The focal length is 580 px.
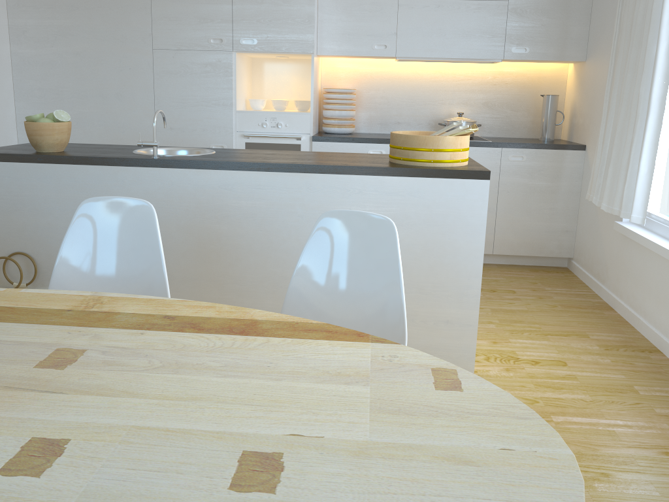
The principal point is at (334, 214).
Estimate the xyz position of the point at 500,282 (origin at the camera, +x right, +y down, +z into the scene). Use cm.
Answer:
(116, 48, 405)

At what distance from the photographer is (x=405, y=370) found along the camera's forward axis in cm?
113

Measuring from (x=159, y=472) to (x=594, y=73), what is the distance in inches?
162

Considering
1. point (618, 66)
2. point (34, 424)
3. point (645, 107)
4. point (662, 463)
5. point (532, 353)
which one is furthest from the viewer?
point (618, 66)

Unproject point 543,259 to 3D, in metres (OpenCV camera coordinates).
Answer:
(1.62, 0.35, 4.48)

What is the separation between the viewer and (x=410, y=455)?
0.86 meters

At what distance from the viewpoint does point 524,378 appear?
105 inches

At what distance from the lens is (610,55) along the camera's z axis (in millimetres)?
3631

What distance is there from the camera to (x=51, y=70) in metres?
4.37

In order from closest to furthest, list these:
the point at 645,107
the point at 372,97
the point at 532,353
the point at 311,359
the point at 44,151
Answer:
the point at 311,359
the point at 44,151
the point at 532,353
the point at 645,107
the point at 372,97

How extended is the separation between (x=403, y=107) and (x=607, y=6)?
1647mm

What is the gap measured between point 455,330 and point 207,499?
2043mm

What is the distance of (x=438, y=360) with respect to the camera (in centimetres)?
118

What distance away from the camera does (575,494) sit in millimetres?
791

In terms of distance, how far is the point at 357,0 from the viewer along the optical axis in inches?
170

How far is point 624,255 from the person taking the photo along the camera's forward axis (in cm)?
350

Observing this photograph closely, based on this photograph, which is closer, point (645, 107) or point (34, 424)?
point (34, 424)

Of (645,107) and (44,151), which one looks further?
(645,107)

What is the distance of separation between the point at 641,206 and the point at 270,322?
258cm

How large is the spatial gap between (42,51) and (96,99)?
1.71ft

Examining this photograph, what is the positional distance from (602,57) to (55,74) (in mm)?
3966

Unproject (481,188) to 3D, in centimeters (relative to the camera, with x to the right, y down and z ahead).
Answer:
(64, -11, 252)

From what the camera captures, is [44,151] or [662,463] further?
[44,151]
